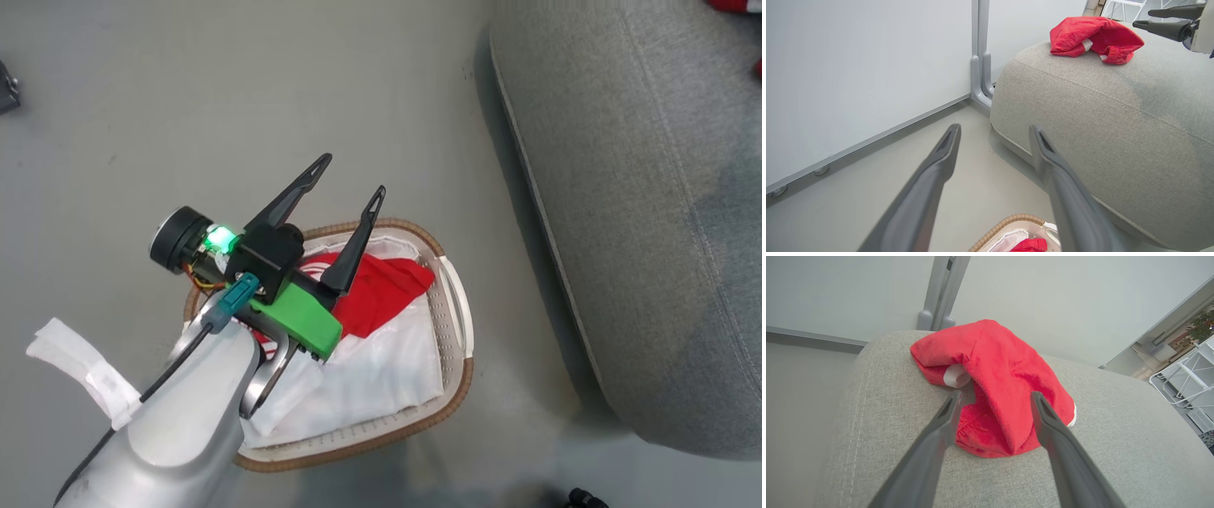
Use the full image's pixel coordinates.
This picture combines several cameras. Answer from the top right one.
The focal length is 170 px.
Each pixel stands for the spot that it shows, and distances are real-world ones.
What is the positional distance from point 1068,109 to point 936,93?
437 millimetres

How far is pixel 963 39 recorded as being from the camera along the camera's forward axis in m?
0.573

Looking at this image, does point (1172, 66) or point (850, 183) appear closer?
point (1172, 66)

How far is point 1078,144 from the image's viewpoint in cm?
34.5

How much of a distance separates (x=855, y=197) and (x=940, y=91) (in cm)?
39.3

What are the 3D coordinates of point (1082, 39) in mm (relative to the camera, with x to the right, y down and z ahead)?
(195, -171, 355)

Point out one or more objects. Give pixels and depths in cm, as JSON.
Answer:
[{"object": "grey post", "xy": [981, 63], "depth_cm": 68.6}, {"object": "grey seat", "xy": [1116, 115], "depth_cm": 30.1}]

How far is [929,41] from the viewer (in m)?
0.490

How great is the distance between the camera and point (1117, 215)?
0.344 meters

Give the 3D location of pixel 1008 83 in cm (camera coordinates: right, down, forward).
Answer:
(4.7, -9.3, 42.9)

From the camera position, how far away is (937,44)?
0.512 m

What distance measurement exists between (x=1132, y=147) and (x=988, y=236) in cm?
28.3

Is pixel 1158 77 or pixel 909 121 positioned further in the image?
pixel 909 121

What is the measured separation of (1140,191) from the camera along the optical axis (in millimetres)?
295

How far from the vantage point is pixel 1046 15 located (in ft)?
2.774

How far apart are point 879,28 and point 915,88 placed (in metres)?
0.189

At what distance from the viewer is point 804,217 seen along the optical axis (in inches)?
14.63

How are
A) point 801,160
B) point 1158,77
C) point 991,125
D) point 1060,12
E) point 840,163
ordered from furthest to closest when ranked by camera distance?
point 1060,12, point 991,125, point 840,163, point 801,160, point 1158,77
